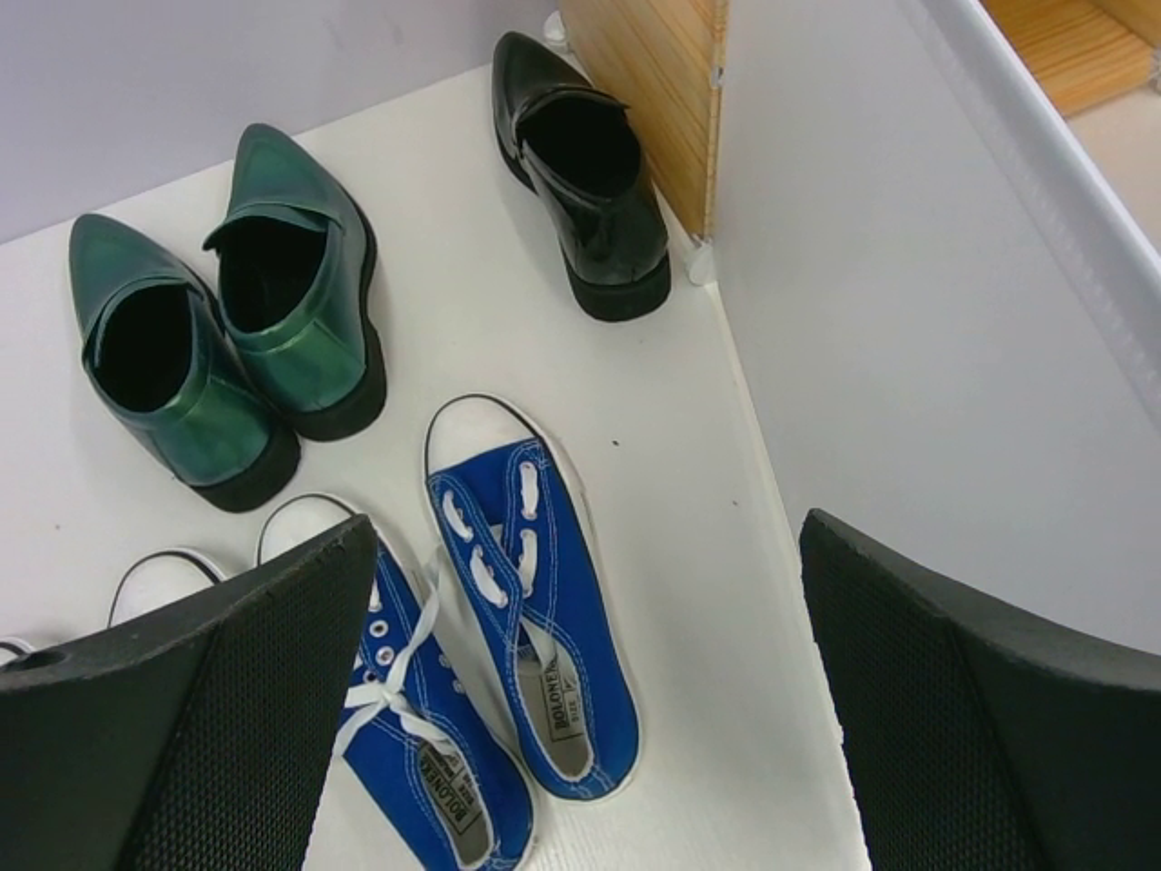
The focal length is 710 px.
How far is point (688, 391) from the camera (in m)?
0.489
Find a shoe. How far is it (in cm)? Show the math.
Pixel: (570, 146)
Endpoints: (533, 192), (640, 147)
Span in the image = sqrt((640 - 533)^2 + (192 - 147)^2) = 116 px
Physical span: about 7.9 cm
Depth = focal length * physical span / span in the image = 710 * 7.9 / 116 = 48.4 cm
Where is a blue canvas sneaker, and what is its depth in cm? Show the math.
Pixel: (510, 508)
Endpoints: (468, 395), (613, 790)
Span in the image = sqrt((613 - 468)^2 + (790 - 395)^2) = 421 px
Physical span: about 24.5 cm
Depth = focal length * physical span / span in the image = 710 * 24.5 / 421 = 41.3 cm
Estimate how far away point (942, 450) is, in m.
0.219
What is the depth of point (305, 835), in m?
0.113
